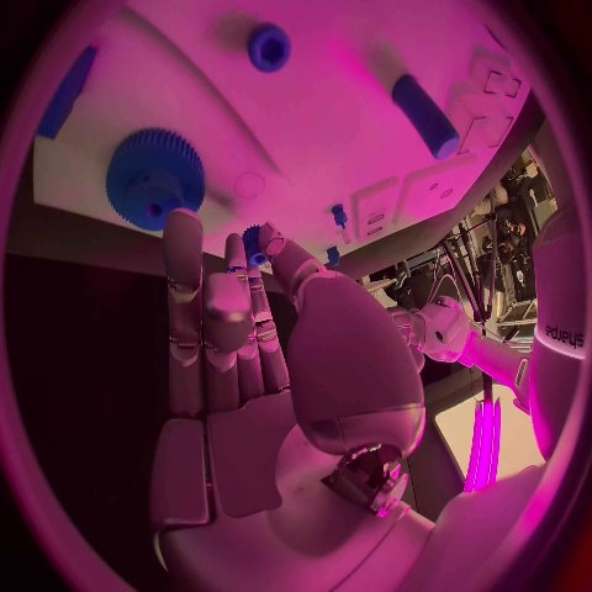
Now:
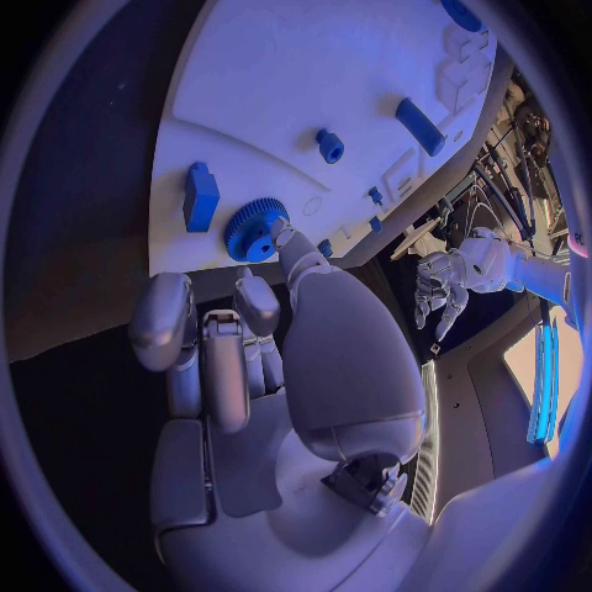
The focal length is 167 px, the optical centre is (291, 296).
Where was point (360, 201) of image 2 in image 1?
[320, 216]
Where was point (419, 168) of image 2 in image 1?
[397, 209]
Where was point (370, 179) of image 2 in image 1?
[338, 190]
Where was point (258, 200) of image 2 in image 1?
[158, 131]
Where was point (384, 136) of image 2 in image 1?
[370, 122]
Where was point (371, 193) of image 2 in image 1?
[335, 210]
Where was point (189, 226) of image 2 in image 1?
moved
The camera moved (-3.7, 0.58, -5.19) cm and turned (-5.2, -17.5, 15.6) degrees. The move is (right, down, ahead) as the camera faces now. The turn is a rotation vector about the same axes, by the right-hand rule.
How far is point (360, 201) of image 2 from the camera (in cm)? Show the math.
Match in image 1: (320, 216)
Lens distortion: too large to triangulate
Depth ≈ 20.3 cm
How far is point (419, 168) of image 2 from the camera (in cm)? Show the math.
Match in image 1: (397, 209)
Lens distortion: too large to triangulate
Depth ≈ 18.3 cm
